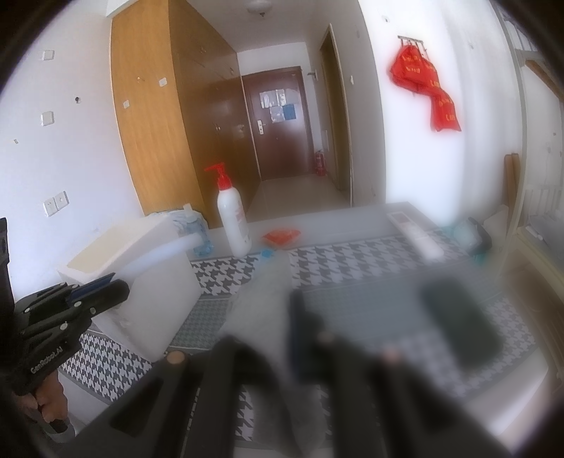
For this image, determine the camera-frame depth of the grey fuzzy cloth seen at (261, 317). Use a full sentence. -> Relative to the camera, the grey fuzzy cloth seen at (261, 317) sits at a depth of 8.4 centimetres.
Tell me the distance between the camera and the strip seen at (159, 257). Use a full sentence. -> In this image, the depth of the strip seen at (159, 257) is roughly 15.1 centimetres.
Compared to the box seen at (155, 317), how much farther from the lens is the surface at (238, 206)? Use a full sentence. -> Relative to the box seen at (155, 317), the surface at (238, 206) is further back by 16.8 centimetres.
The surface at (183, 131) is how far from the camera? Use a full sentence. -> Relative to the camera, the surface at (183, 131) sits at a depth of 121.6 centimetres.
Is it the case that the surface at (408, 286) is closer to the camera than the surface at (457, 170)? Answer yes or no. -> Yes
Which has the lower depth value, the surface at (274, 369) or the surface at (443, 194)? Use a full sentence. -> Out of the surface at (274, 369) and the surface at (443, 194), closest to the camera is the surface at (274, 369).
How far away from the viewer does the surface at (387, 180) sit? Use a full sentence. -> The camera's distance to the surface at (387, 180) comes out to 125.6 centimetres.
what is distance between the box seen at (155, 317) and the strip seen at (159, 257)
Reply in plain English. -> Straight-line distance, the box seen at (155, 317) to the strip seen at (159, 257): 16.5 centimetres.
